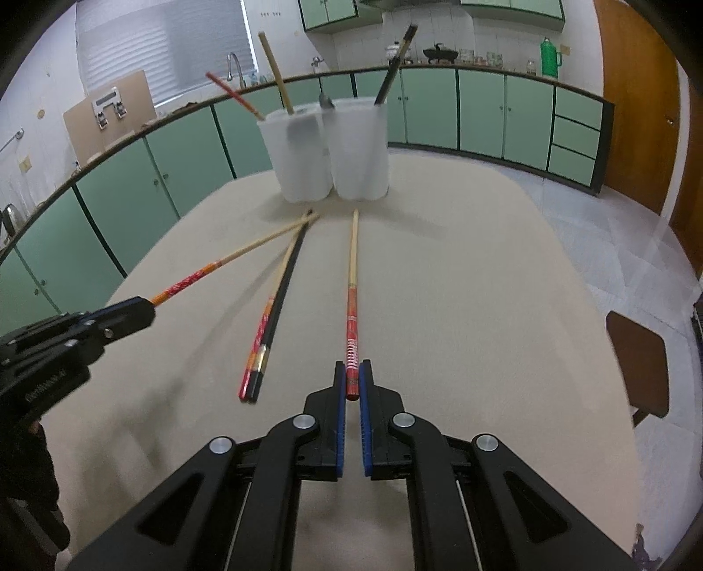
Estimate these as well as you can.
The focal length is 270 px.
pixel [302, 435] depth estimate ... 70 mm
pixel [203, 366] depth estimate ... 179 mm
pixel [504, 186] depth estimate ... 311 mm
pixel [344, 213] depth estimate ... 300 mm
pixel [483, 175] depth estimate ... 338 mm
pixel [439, 159] depth estimate ... 391 mm
depth of pixel [532, 448] ... 106 mm
